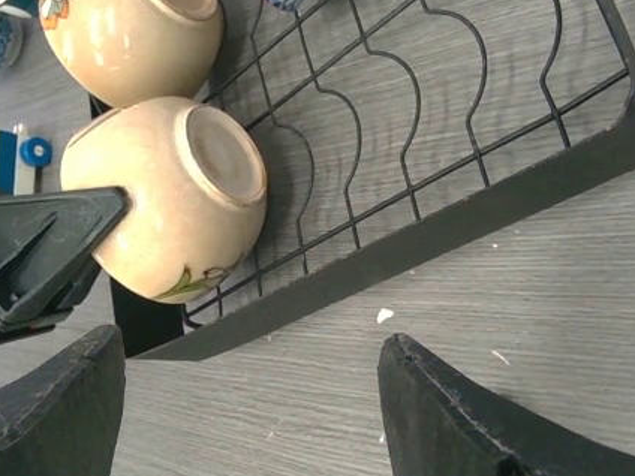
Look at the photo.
what depth is the cream bowl at (x=183, y=199) at
Report lengths in centimetres. Return JSON. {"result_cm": 31.0}
what depth is the surface at (x=162, y=157) at
Report lengths in centimetres. Return JSON. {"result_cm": 31.0}
what depth is the surface at (x=156, y=33) at
Report lengths in centimetres. Return JSON. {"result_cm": 36.2}
what depth is the surface at (x=508, y=346) at
Report lengths in centimetres. Return JSON. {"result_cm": 29.4}
what depth is the surface at (x=258, y=473) at
Report lengths in centimetres. Return JSON. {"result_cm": 38.0}
